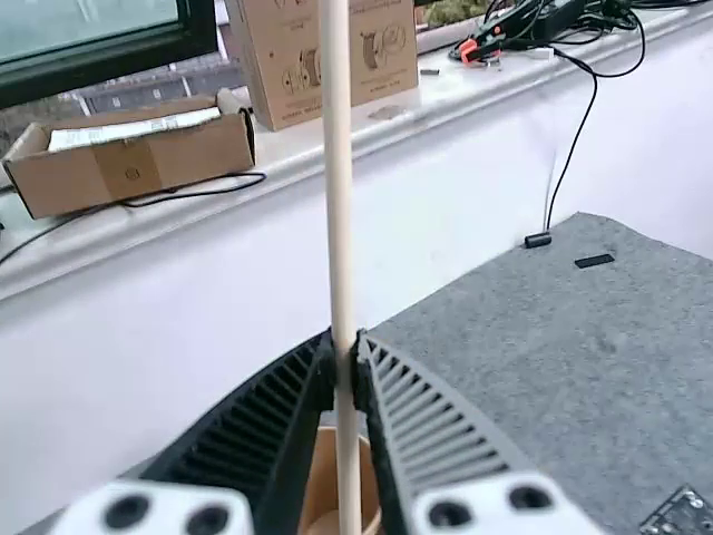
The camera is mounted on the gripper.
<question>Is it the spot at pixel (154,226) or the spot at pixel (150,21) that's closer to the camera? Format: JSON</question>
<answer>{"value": "spot at pixel (154,226)"}</answer>
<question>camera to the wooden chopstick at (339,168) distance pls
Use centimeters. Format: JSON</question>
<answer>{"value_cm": 11.8}</answer>
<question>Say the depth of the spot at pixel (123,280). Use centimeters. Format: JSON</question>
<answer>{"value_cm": 44.3}</answer>
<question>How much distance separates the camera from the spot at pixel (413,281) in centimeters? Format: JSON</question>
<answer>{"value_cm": 65.3}</answer>
